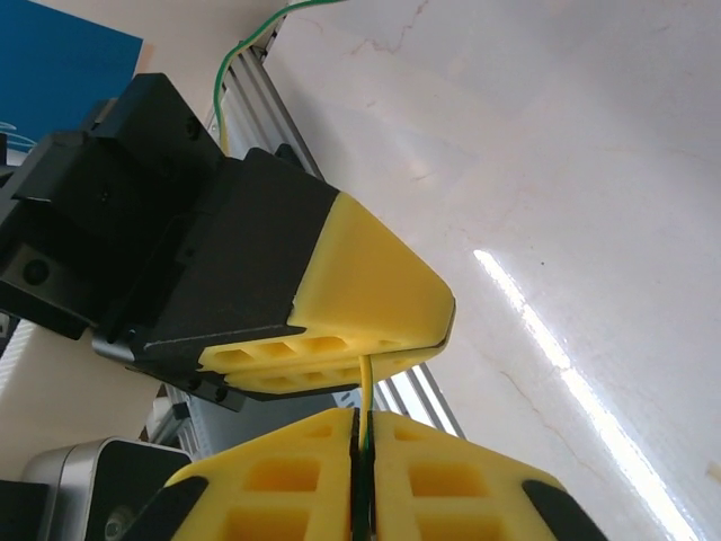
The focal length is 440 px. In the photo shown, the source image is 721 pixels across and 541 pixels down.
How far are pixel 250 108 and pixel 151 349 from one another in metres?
0.583

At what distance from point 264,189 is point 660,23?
292 mm

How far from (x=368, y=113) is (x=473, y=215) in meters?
0.169

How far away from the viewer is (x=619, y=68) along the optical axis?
28.6 cm

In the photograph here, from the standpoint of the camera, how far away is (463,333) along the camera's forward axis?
0.374 meters

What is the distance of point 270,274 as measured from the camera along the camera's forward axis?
0.328 feet

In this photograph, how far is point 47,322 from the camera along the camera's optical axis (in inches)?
4.34

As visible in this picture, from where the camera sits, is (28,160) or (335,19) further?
(335,19)

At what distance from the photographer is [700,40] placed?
256 mm

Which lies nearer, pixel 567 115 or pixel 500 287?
pixel 567 115

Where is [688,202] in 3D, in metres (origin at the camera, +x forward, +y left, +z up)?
(0.260, -0.196, 0.040)

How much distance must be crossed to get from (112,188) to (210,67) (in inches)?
25.06

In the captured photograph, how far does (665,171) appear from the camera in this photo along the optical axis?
0.268 metres

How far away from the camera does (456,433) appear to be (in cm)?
37.9

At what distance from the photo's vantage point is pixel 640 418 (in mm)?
278

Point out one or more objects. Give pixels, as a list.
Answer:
- cable (364, 388)

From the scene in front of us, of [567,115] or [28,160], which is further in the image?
[567,115]

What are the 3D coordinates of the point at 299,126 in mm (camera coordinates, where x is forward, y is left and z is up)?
(544, 73, 177)
